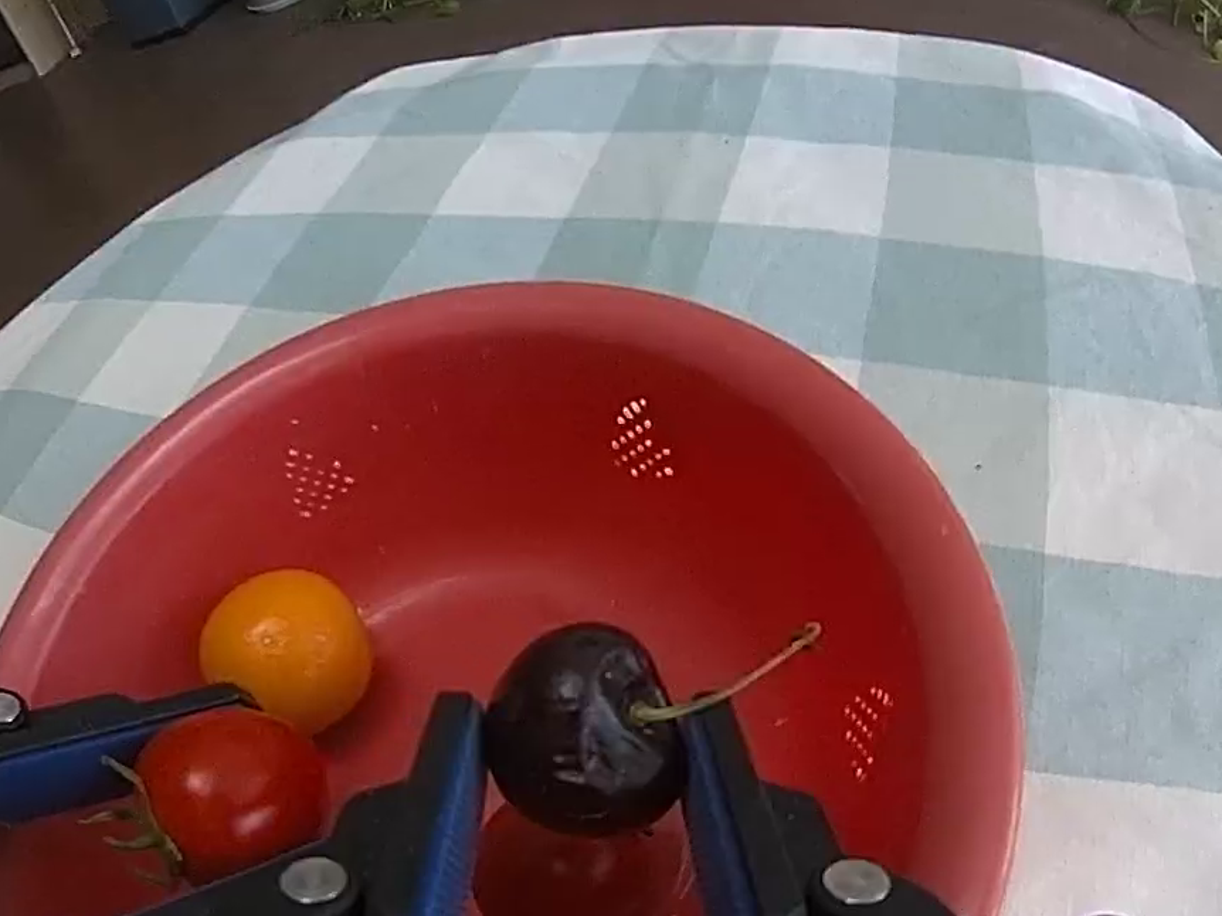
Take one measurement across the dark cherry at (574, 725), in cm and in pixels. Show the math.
Physical size ≈ 2.9 cm
Edges: (545, 634), (609, 833)
Size in the image = √((609 − 545)² + (833 − 634)²) = 209 px
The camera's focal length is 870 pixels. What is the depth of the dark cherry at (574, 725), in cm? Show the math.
Distance from the camera = focal length × physical size ÷ size in the image = 870 × 2.9 ÷ 209 = 12.1 cm
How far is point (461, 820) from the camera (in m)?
0.097
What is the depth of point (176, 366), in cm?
29.0
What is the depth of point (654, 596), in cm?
19.2
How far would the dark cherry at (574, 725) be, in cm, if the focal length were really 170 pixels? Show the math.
Distance from the camera = focal length × physical size ÷ size in the image = 170 × 2.9 ÷ 209 = 2.4 cm
